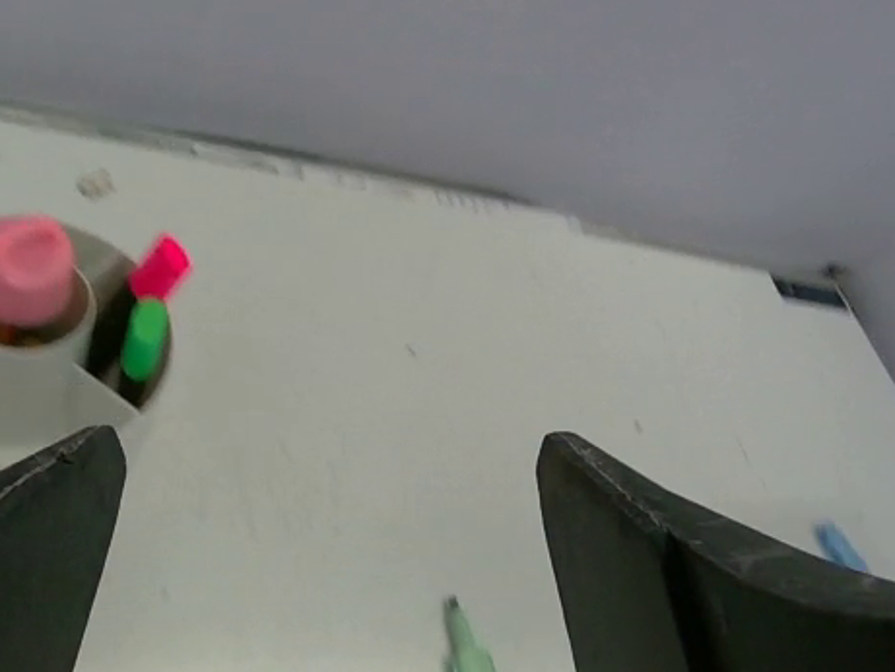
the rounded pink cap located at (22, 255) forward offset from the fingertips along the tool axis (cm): 15.6
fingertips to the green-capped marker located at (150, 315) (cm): 23.0
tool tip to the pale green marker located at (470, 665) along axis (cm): 6.4
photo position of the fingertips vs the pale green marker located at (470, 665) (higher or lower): higher
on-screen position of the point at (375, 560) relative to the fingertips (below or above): below
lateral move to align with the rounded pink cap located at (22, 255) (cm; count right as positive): -13.7
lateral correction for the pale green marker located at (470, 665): right
